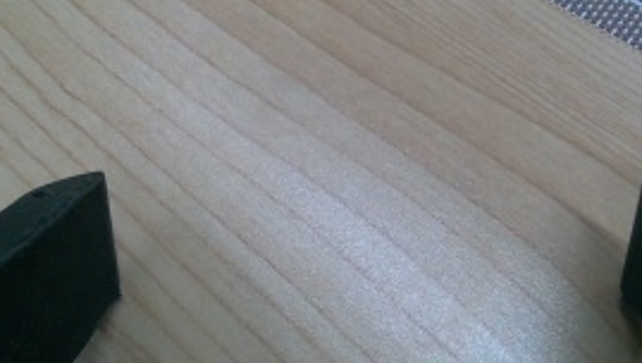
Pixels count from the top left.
Roughly how far is the point at [25, 125] from the point at [504, 48] in the actual scene? -> 10.8 cm
What is the distance between the point at [208, 32] and the point at [306, 247], measured point to point? -> 5.7 cm
Along the viewing direction, how far away is the point at [25, 125]? -> 11.1 cm
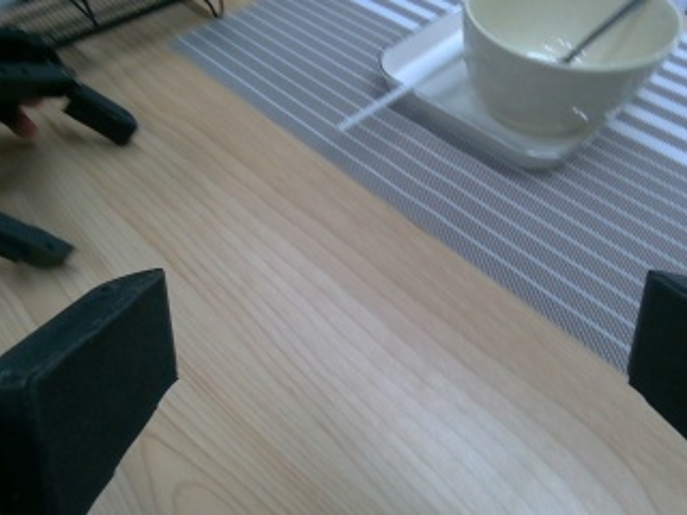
Roughly how far is the point at [604, 61] from the point at [374, 370] in the actual scene? -> 25.2 cm
What is the distance between the point at [537, 138] and the point at [260, 209], measured point to point? -> 17.5 cm
Along the viewing direction, how far away is the point at [260, 209]? -> 27.1 cm
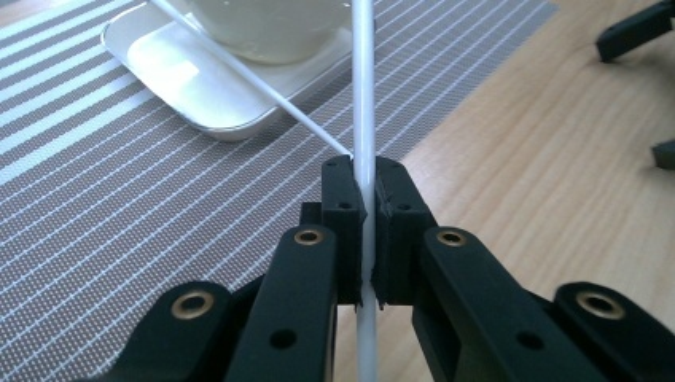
Roughly how far is the point at [182, 74] from the point at [376, 24] in the actual scene? -> 15.0 cm
What is the distance between the point at [161, 35] and the point at [435, 180], measured point to point? -> 22.6 cm
Along the viewing direction, how far away is the point at [139, 31]? -> 25.3 cm
